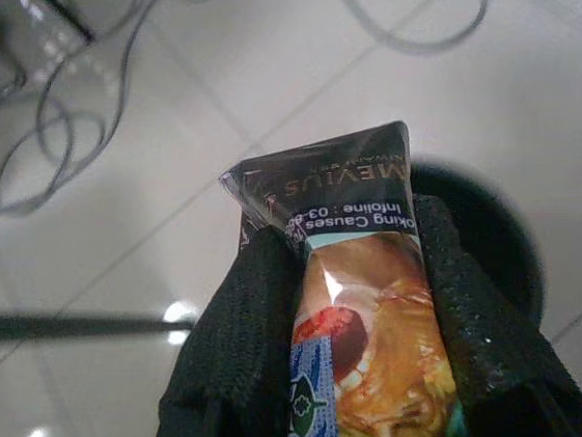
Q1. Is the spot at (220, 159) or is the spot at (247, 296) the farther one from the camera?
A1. the spot at (220, 159)

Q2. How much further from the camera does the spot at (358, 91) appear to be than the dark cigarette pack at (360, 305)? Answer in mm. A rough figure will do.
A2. roughly 676 millimeters

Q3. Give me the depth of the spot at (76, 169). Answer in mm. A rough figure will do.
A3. roughly 841 millimeters

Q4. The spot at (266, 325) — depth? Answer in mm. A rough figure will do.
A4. roughly 65 millimeters

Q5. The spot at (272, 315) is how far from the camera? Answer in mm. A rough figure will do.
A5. roughly 67 millimeters

